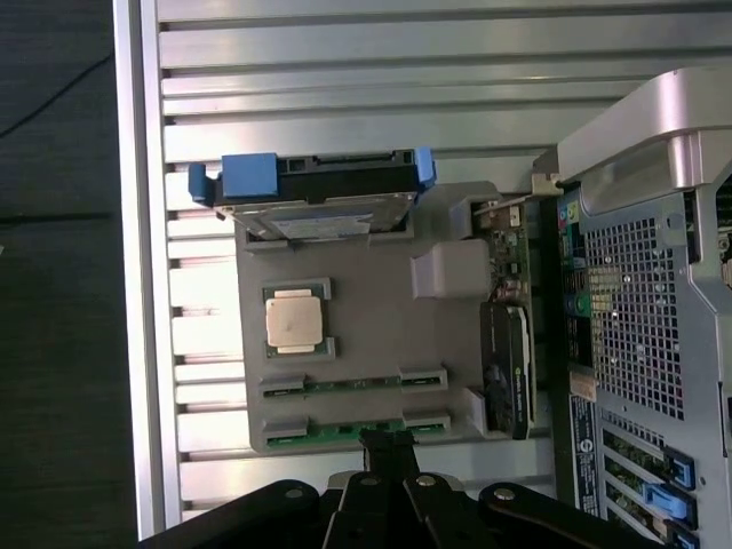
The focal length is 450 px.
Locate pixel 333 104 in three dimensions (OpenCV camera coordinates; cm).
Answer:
(-2.7, -14.8, 38.0)

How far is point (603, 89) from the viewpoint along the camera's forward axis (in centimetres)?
38.6

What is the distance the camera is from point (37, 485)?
119.7 cm

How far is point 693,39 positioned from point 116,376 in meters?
1.34

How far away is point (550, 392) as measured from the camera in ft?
1.20

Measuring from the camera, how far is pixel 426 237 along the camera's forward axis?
0.37 meters

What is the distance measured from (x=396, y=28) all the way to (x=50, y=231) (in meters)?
1.22

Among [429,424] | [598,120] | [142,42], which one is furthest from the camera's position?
[142,42]

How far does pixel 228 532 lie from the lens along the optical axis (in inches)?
3.32

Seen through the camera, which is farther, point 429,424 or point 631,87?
point 631,87

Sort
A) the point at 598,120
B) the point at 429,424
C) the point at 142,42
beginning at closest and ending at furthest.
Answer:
the point at 598,120
the point at 429,424
the point at 142,42

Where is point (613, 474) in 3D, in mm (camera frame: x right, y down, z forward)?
(187, 146, 335)

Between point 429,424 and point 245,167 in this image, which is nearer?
point 245,167

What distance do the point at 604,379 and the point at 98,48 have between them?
1492 millimetres

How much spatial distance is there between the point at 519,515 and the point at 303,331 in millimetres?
271

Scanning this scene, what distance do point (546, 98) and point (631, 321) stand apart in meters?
0.21

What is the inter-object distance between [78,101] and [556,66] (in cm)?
132.5

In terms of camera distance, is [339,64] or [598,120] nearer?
[598,120]

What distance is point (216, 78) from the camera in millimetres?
379

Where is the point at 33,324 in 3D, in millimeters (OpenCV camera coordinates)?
(-902, 121, 1212)

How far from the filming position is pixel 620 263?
284mm

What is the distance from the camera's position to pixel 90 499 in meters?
1.19

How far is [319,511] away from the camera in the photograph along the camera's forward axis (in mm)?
101
